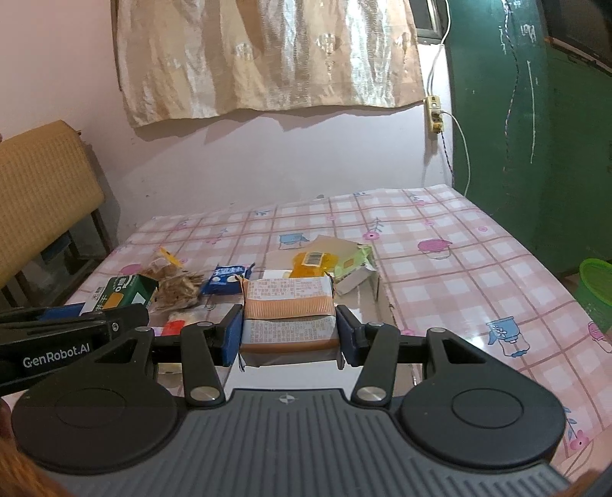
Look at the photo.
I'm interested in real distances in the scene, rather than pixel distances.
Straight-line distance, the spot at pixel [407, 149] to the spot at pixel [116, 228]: 57.2 in.
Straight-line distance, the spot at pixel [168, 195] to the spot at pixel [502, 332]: 50.4 in.
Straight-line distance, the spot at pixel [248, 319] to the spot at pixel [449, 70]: 50.3 in.
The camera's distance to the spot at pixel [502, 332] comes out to 10.1 in.
